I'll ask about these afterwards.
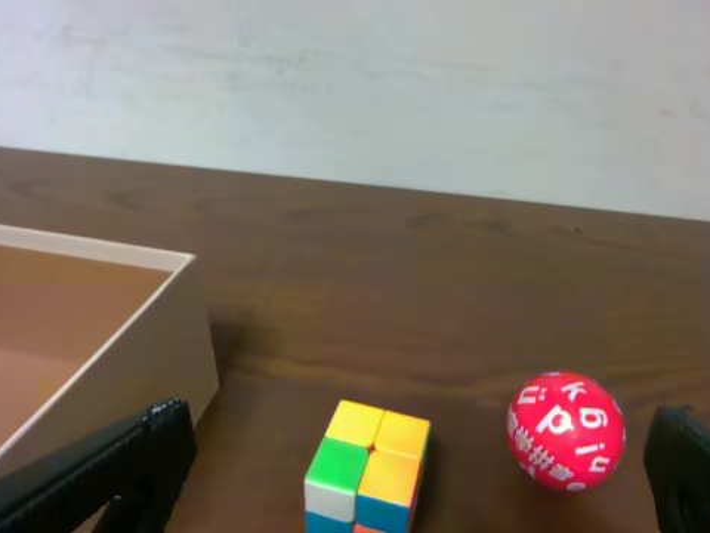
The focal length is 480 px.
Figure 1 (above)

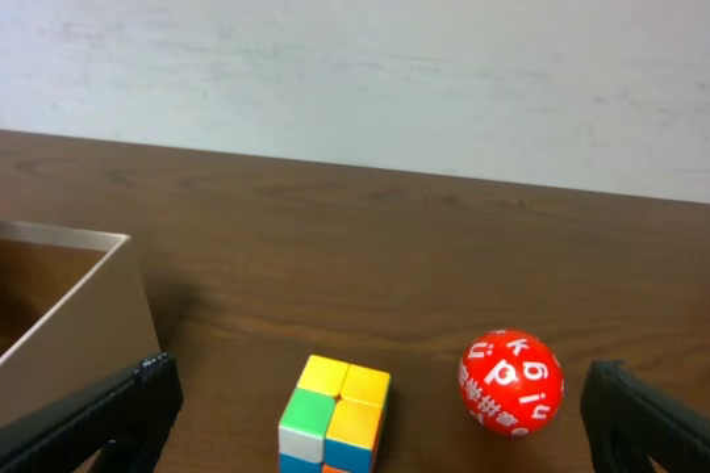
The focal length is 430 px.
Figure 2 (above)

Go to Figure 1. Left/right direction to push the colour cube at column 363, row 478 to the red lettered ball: right.
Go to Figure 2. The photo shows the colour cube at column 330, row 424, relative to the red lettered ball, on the left.
